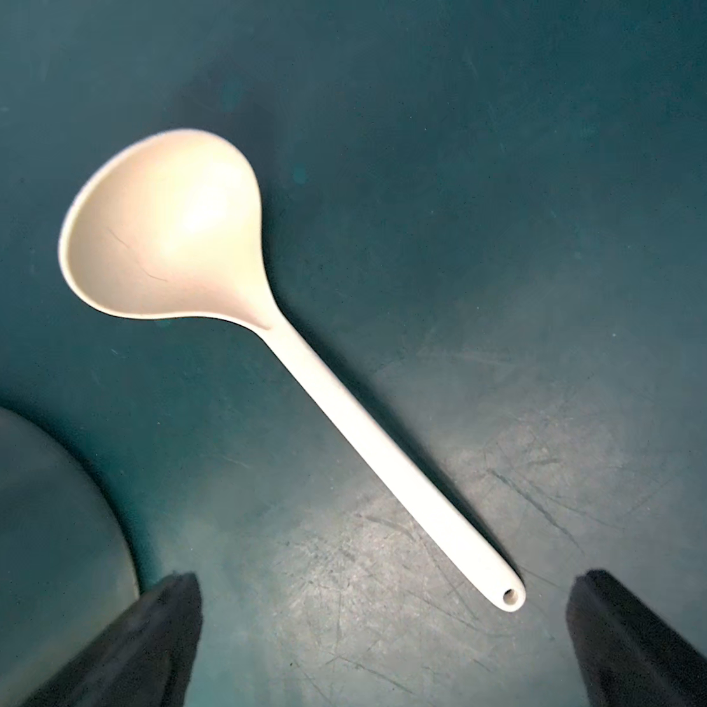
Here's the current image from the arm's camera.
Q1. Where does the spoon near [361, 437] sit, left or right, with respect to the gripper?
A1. left

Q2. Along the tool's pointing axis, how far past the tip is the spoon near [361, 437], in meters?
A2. 0.117m

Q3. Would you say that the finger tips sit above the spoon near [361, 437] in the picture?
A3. no

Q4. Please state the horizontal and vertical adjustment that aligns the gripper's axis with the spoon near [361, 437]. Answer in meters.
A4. left by 0.013m and down by 0.039m

